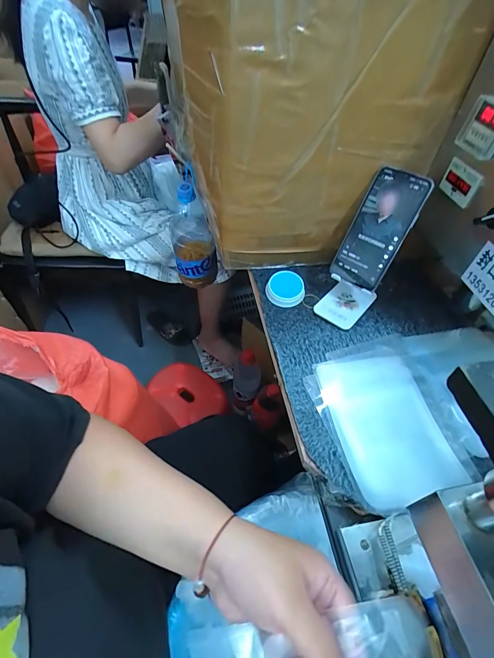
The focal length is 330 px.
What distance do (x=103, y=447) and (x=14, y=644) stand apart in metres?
0.147

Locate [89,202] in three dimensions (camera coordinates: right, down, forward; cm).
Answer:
(-45.0, -36.0, 94.0)

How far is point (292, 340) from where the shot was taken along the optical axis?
19.31 inches

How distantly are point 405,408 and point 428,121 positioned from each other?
0.371 meters

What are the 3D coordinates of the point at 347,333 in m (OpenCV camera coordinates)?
(0.154, 0.007, 0.503)

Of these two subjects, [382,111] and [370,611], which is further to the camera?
[382,111]

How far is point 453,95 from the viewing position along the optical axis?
0.407 meters

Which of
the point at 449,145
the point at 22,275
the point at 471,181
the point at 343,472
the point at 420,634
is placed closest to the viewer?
the point at 420,634

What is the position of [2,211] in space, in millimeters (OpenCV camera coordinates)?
(-759, -366, 1027)

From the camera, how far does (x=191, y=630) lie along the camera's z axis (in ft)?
1.355

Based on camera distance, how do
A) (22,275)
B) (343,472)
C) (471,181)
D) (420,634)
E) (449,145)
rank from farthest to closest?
1. (22,275)
2. (449,145)
3. (471,181)
4. (343,472)
5. (420,634)

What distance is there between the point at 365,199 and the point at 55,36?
675mm

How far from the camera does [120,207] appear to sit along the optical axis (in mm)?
930

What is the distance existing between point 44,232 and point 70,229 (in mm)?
123

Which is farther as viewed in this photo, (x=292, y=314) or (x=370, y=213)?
(x=292, y=314)

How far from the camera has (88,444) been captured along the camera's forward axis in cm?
33.5

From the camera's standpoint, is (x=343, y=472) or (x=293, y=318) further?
(x=293, y=318)

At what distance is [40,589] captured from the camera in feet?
0.847

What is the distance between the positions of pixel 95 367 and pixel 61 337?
0.298 feet

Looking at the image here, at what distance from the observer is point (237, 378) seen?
101.1 centimetres

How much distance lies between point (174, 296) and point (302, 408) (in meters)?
0.962

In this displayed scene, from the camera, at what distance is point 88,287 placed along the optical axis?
1.091 metres

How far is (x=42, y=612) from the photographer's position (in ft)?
0.820
